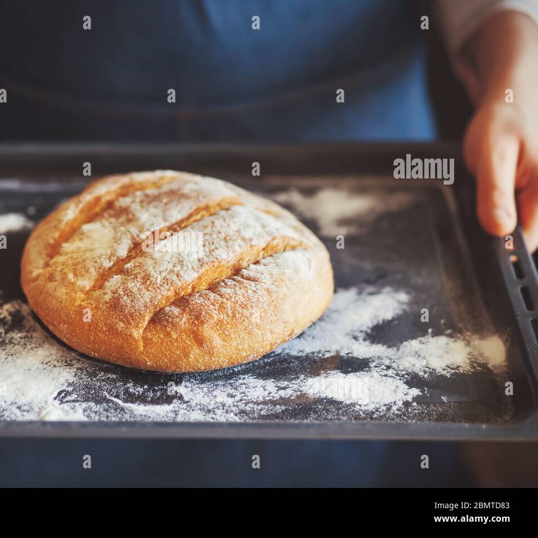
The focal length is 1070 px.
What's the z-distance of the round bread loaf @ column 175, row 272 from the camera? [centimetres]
68.1
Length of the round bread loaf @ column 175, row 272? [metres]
0.200
